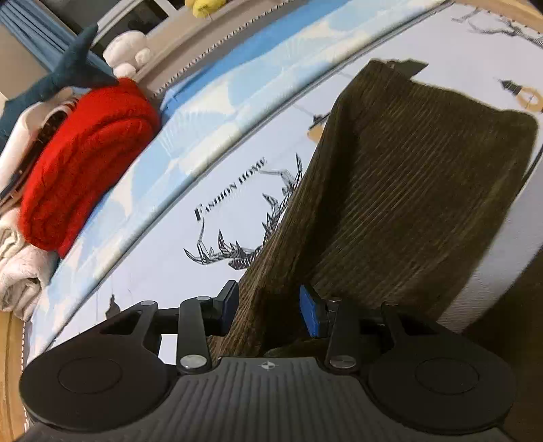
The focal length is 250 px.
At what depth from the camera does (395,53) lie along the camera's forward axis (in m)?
0.301

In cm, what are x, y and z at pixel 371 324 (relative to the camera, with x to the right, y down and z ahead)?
(3.6, 3.4, 8.2)

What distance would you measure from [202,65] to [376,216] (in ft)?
2.892

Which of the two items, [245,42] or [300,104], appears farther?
[245,42]

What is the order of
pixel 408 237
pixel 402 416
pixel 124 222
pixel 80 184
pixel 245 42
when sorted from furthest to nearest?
pixel 245 42
pixel 80 184
pixel 124 222
pixel 408 237
pixel 402 416

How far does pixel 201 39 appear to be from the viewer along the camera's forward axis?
0.832m

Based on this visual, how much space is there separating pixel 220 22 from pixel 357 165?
1.033 metres

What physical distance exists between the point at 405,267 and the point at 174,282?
0.273 m

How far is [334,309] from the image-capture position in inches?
3.63

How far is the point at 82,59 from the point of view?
1.510 ft

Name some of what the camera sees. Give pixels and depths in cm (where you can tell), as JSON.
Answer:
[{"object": "red knit garment", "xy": [88, 159], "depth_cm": 51.4}, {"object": "dark blue plush shark", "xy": [70, 68]}, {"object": "pants", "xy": [407, 190], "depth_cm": 18.8}]

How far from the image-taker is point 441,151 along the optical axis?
0.190m

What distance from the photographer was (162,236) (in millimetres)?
378

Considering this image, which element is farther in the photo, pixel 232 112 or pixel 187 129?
pixel 187 129

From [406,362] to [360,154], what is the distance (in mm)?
210

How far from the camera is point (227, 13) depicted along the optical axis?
780 mm

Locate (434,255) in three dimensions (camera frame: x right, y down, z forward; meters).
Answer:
(0.122, 0.020, 0.161)

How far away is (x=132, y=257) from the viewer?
40.0 centimetres
